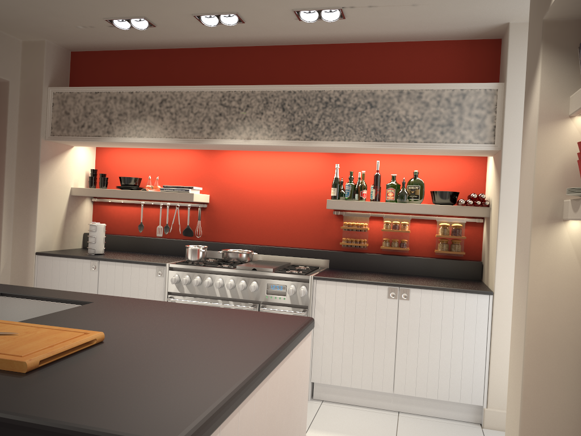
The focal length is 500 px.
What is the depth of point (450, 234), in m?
4.44
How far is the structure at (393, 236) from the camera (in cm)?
462.2
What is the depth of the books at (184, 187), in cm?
504.5
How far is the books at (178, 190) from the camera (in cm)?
503.0
